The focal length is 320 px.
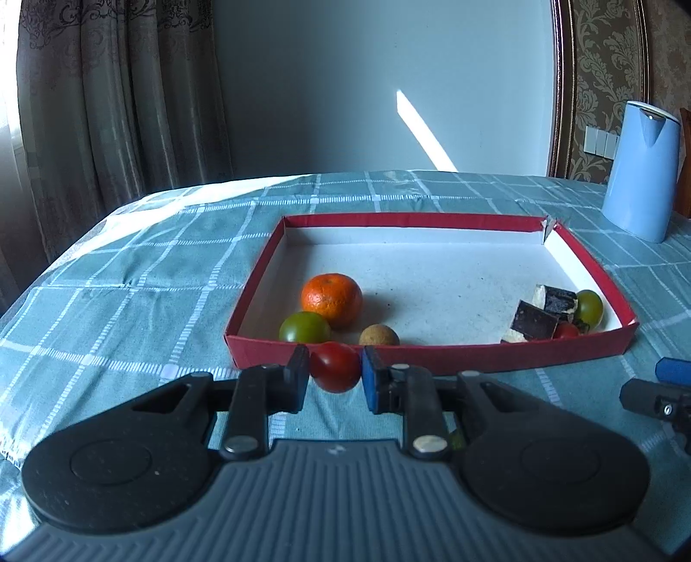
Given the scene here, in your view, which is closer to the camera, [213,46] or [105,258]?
[105,258]

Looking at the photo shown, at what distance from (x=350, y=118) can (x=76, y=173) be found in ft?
2.965

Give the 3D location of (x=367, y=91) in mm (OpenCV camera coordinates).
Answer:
(108, -632, 983)

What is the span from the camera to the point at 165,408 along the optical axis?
0.074 meters

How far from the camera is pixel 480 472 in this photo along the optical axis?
0.161 feet

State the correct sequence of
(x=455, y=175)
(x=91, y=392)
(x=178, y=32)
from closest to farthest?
(x=91, y=392) < (x=455, y=175) < (x=178, y=32)

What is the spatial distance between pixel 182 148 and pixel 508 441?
1234mm

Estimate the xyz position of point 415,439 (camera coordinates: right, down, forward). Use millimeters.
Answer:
(17, 36, 61)

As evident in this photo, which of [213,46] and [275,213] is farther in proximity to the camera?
[213,46]

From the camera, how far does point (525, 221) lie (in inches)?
12.82

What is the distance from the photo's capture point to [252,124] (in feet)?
3.721

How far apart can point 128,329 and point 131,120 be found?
2.643 ft

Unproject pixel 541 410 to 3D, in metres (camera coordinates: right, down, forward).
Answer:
(0.052, 0.035, 0.064)

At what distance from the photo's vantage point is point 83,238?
1.443 ft

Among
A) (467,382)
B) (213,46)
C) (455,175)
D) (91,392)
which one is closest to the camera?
(467,382)

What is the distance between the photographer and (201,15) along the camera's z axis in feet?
2.871

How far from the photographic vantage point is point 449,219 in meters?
0.334

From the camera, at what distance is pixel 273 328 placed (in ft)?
0.792

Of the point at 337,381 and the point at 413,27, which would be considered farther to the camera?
the point at 413,27

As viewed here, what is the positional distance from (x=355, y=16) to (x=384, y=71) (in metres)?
0.237

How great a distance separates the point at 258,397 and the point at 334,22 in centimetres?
120.1

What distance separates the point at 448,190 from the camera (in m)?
0.507

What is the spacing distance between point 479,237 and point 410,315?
0.505ft
